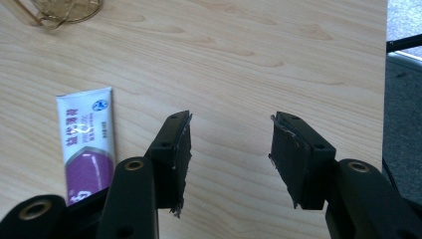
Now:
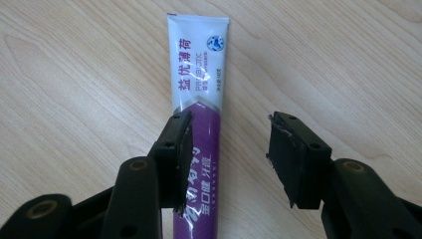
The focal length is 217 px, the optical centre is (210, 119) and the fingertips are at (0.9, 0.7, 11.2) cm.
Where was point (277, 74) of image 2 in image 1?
[160, 114]
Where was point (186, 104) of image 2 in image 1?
[74, 156]
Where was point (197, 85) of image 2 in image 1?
[84, 138]
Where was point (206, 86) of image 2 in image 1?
[93, 136]
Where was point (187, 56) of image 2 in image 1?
[74, 119]
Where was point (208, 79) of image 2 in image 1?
[94, 131]
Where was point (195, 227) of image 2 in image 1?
out of view
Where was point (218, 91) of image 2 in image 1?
[105, 138]
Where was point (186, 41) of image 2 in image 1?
[73, 110]
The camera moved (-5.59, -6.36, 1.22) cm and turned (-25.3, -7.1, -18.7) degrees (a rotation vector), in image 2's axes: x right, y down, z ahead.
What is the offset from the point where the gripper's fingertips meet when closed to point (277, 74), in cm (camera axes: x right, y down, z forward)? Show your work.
In image 1: (160, 114)
Lens distortion: small
Corrected for the turn = (160, 114) rotated by (25.3, 7.1, 18.7) degrees = (205, -1)
Parallax in y = -1 - 74 = -75 px
Pixels from centre = -1 - 119 = -120 px
Depth = (focal length * move down - pixels from centre * move ahead) / parallax = (217 * (-6.36) - (-120) * 1.22) / (-75) = (-1380.12 - (-146.4)) / (-75) = -1233.72 / (-75) = 16.4 cm
Right of the camera = (x - centre x) * depth / focal length = (277 - 210) * 16.4 / 217 = 5.1 cm
Down from the camera = (y - centre y) * depth / focal length = (74 - 119) * 16.4 / 217 = -3.4 cm
From the fingertips = (right, down, depth) - fingertips = (5.1, -3.4, 16.4) - (0.9, 0.7, 11.2) = (4.2, -4.1, 5.2) cm
If I closed now, would that point be between the fingertips? no
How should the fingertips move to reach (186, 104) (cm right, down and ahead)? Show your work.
In image 1: (74, 156)
Lens distortion: small
Corrected for the turn = (74, 156) rotated by (25.3, 7.1, 18.7) degrees = (113, 18)
Parallax in y = 18 - 104 = -86 px
Pixels from centre = 18 - 119 = -101 px
Depth = (focal length * move down - pixels from centre * move ahead) / parallax = (217 * (-6.36) - (-101) * 1.22) / (-86) = (-1380.12 - (-123.22)) / (-86) = -1256.9 / (-86) = 14.6 cm
Right of the camera = (x - centre x) * depth / focal length = (186 - 210) * 14.6 / 217 = -1.6 cm
Down from the camera = (y - centre y) * depth / focal length = (104 - 119) * 14.6 / 217 = -1.0 cm
From the fingertips = (right, down, depth) - fingertips = (-1.6, -1.0, 14.6) - (0.9, 0.7, 11.2) = (-2.5, -1.7, 3.4) cm
If I closed now, would that point be between the fingertips? no
